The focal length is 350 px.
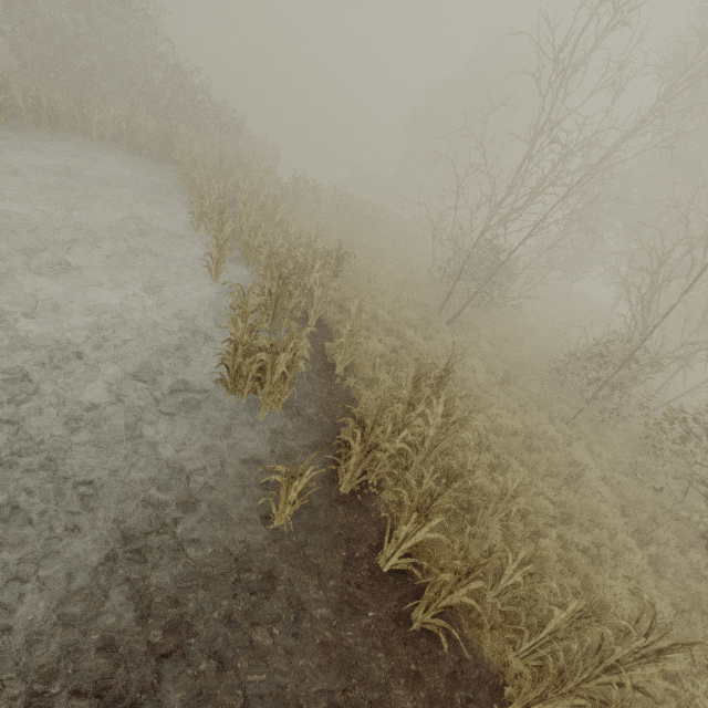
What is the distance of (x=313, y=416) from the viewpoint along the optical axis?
6992 mm

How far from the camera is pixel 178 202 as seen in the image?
14.8m

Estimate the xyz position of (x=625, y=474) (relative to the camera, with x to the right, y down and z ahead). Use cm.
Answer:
(693, 306, 903)

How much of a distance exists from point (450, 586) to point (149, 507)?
3813 millimetres

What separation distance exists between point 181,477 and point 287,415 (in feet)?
7.10

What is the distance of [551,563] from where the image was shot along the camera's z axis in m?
5.15

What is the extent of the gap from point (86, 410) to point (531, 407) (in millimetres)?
10190

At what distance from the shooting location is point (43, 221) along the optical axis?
9.80 meters

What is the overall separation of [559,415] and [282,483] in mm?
8148

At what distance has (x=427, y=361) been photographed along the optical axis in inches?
270

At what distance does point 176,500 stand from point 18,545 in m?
1.56

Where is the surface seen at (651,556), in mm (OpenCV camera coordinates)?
(5775, 3947, 6883)

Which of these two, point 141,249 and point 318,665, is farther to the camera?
point 141,249

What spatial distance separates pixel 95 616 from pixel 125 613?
0.26 m

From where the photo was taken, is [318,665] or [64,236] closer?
[318,665]

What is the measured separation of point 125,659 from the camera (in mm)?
3389

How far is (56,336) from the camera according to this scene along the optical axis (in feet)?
21.5

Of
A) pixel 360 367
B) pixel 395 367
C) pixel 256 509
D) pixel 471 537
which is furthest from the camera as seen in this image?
pixel 395 367

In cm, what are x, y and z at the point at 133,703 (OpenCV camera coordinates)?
(-198, 313, 318)

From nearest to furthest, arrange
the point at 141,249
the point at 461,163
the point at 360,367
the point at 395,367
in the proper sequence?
1. the point at 360,367
2. the point at 395,367
3. the point at 141,249
4. the point at 461,163

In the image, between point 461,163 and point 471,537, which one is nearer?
point 471,537

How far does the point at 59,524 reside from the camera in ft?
13.5

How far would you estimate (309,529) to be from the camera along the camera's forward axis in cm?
505
